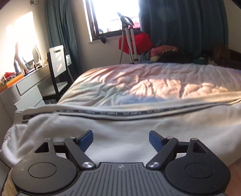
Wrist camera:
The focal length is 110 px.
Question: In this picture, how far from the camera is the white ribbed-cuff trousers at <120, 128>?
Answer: 23.4cm

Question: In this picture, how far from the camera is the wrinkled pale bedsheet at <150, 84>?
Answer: 43.7cm

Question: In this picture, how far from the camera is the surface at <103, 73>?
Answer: 56.4cm

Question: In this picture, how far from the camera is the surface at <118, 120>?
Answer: 25.6cm

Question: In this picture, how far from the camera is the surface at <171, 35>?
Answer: 122.2cm

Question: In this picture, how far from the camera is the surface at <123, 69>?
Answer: 57.9cm

